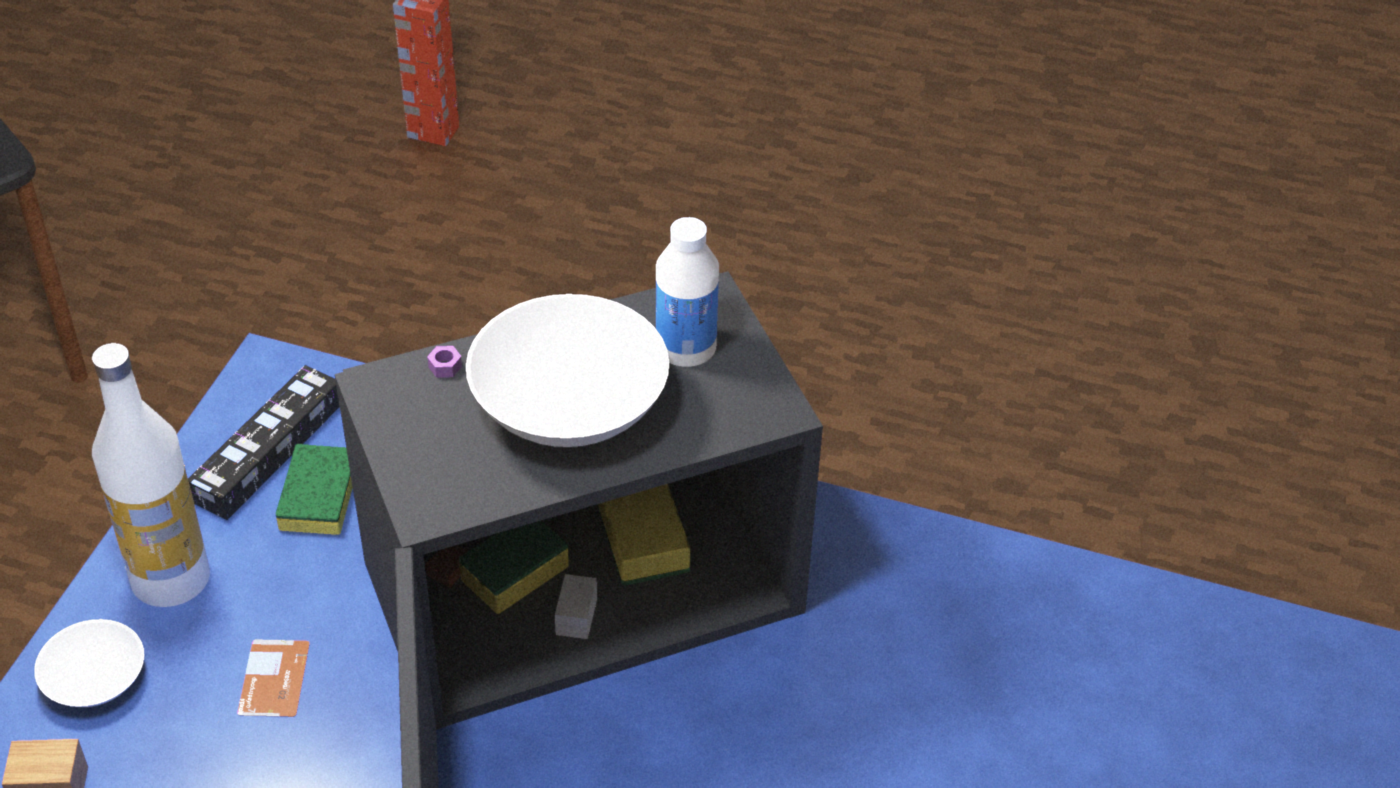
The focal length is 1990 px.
Operator: Say whether the surface at [482, 319] sits closer to the lens than the bowl at [89, 663] does.
[a] Yes
[b] No
Robot: b
Operator: Which is at a greater distance from the camera, the surface at [605, 610] or the surface at [830, 462]?
[a] the surface at [830, 462]
[b] the surface at [605, 610]
Robot: a
Operator: Is the surface at [1189, 387] set back farther from the camera than the sponge at [513, 564]?
[a] Yes
[b] No
Robot: a
Operator: distance from camera to the surface at [785, 574]?
[a] 1.88 m
[b] 10.01 m
[c] 3.29 m
[d] 5.74 m
Robot: a
Operator: What's the z-distance of the surface at [127, 124] from the camera?
[a] 2.52 m
[b] 5.85 m
[c] 3.84 m
Robot: c
Operator: what's the real distance the sponge at [513, 564] to the surface at [830, 462]
[a] 1.44 m
[b] 0.93 m
Robot: a
Operator: Could you estimate how far the surface at [312, 459] is from the camera?
[a] 4.15 m
[b] 2.00 m
Robot: b
